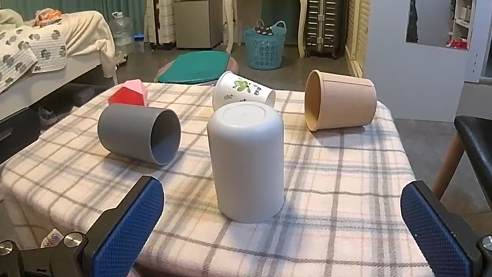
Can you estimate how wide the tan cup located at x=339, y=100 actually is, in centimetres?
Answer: 7.6 centimetres
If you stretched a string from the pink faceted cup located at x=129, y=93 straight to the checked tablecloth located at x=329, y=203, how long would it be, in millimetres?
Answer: 334 millimetres
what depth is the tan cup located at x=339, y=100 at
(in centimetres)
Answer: 38.1 centimetres
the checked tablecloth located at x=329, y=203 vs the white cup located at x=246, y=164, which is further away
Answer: The checked tablecloth
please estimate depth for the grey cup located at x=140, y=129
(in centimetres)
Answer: 30.2 centimetres
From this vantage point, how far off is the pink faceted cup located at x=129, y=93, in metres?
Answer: 0.402 metres
